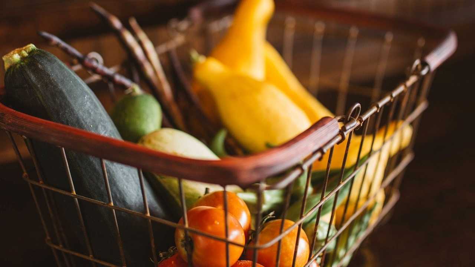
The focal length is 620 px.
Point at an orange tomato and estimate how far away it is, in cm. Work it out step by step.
Pixel: (232, 207)
Opposite edges: (205, 194), (250, 219)
Size in pixels = √((250 − 205)² + (219 − 194)²) = 51 px
True size ≈ 4.4 cm
Distance = focal length × true size / size in pixels = 620 × 4.4 / 51 = 53.5 cm
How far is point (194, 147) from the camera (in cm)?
63.5
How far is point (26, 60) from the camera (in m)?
0.527
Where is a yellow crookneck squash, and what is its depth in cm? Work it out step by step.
Pixel: (251, 106)
Opposite edges: (195, 66), (292, 137)
Size in pixels = √((292 − 195)² + (137 − 66)²) = 120 px
True size ≈ 14.1 cm
Distance = focal length × true size / size in pixels = 620 × 14.1 / 120 = 72.8 cm
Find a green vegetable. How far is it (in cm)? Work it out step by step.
Pixel: (88, 114)
Opposite edges: (20, 48), (141, 264)
Size in pixels = √((141 − 20)² + (264 − 48)²) = 248 px
True size ≈ 21.6 cm
Distance = focal length × true size / size in pixels = 620 × 21.6 / 248 = 54.0 cm
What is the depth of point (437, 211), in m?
0.923
